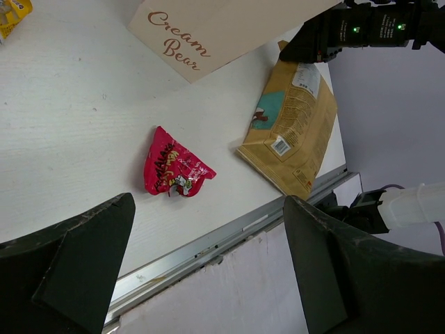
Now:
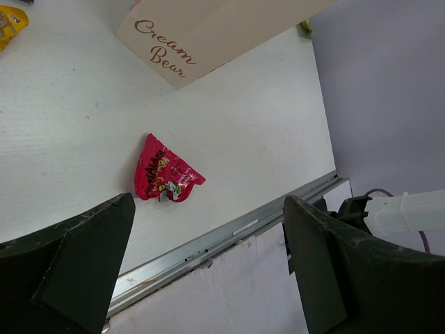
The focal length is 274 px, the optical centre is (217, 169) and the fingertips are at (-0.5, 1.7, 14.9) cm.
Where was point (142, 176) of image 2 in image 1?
[152, 171]
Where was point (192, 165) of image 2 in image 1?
[203, 159]
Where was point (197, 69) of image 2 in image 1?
[211, 62]
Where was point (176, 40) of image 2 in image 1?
[191, 32]
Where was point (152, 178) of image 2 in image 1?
[162, 172]
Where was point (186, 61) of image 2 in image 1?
[201, 54]
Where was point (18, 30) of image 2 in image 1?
[21, 16]
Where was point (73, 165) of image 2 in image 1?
[80, 159]
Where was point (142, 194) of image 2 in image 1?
[152, 189]
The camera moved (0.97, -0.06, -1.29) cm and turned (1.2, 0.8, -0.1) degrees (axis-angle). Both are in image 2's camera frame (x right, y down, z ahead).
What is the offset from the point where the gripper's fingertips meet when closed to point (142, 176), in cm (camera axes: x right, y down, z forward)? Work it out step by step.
Match in image 1: (152, 171)
Lens distortion: small
Without the rotation = (152, 171) rotated by (-1.2, -0.8, 0.1) degrees = (148, 177)
Shift in x = 148 - 142 = 6 px, too small to triangulate
Depth ~ 33.6 cm
Right of the camera = (x - centre x) * depth / focal length = (142 - 217) * 33.6 / 274 = -9.2 cm
Down from the camera = (y - centre y) * depth / focal length = (176 - 169) * 33.6 / 274 = 0.9 cm
From the fingertips = (right, down, depth) - fingertips = (-9.2, 0.9, 33.6) - (-0.5, 1.7, 14.9) = (-8.7, -0.8, 18.7) cm
Between the fingers? no
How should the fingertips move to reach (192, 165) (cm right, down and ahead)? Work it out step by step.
Match in image 1: (203, 159)
Lens distortion: small
Without the rotation = (203, 159) rotated by (-1.2, -0.8, 0.1) degrees = (199, 165)
Shift in x = 199 - 192 = 7 px, too small to triangulate
Depth ~ 41.5 cm
Right of the camera = (x - centre x) * depth / focal length = (192 - 217) * 41.5 / 274 = -3.8 cm
Down from the camera = (y - centre y) * depth / focal length = (165 - 169) * 41.5 / 274 = -0.6 cm
From the fingertips = (right, down, depth) - fingertips = (-3.8, -0.6, 41.5) - (-0.5, 1.7, 14.9) = (-3.3, -2.3, 26.6) cm
Between the fingers? no
